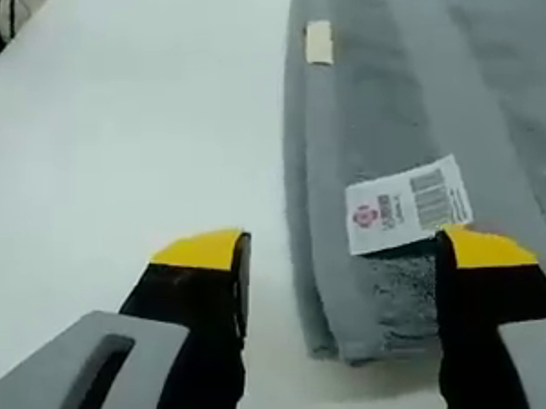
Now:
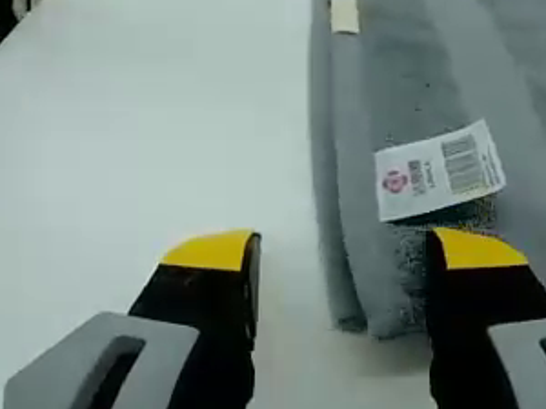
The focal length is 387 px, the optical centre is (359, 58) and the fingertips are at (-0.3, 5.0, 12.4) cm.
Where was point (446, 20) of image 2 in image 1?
[420, 47]
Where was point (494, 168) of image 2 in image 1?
[461, 203]
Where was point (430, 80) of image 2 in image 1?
[402, 111]
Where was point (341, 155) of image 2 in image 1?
[313, 187]
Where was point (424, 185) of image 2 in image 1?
[393, 220]
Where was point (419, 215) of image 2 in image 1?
[389, 249]
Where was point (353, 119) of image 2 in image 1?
[326, 151]
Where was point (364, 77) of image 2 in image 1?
[337, 109]
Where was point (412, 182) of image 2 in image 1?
[381, 217]
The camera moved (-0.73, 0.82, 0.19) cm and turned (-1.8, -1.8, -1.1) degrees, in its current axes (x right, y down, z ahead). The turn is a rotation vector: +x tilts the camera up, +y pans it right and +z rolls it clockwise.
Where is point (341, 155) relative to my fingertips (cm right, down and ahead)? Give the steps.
Same point in image 1: (313, 187)
Lens distortion: small
Corrected for the turn = (313, 187) rotated by (1.8, 1.8, 1.1) degrees = (323, 172)
Shift in x = 323 - 341 = -18 px
Pixels from centre = 323 - 359 = -36 px
Depth = (focal length * move right - pixels from centre * move ahead) / shift = (387 * (-0.73) - (-36) * 0.19) / (-18) = (-282.51 - (-6.84)) / (-18) = -275.67 / (-18) = 15.3 cm
Right of the camera = (x - centre x) * depth / focal length = (341 - 359) * 15.3 / 387 = -0.7 cm
Down from the camera = (y - centre y) * depth / focal length = (155 - 58) * 15.3 / 387 = 3.8 cm
Offset = (right, down, depth) - fingertips = (-0.7, 3.8, 15.3) - (-0.3, 5.0, 12.4) = (-0.4, -1.2, 2.9) cm
Between the fingers? no
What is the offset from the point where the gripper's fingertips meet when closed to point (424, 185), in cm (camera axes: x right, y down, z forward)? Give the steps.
Same point in image 1: (393, 220)
Lens distortion: small
Corrected for the turn = (393, 220) rotated by (1.8, 1.8, 1.1) degrees = (402, 207)
Shift in x = 402 - 424 = -22 px
Pixels from centre = 402 - 359 = 43 px
Depth = (focal length * move right - pixels from centre * move ahead) / shift = (387 * (-0.73) - 43 * 0.19) / (-22) = (-282.51 - 8.17) / (-22) = -290.68 / (-22) = 13.2 cm
Right of the camera ≈ 2.3 cm
Down from the camera ≈ 4.6 cm
Offset = (right, down, depth) - fingertips = (2.3, 4.6, 13.2) - (-0.3, 5.0, 12.4) = (2.6, -0.4, 0.8) cm
Between the fingers? maybe
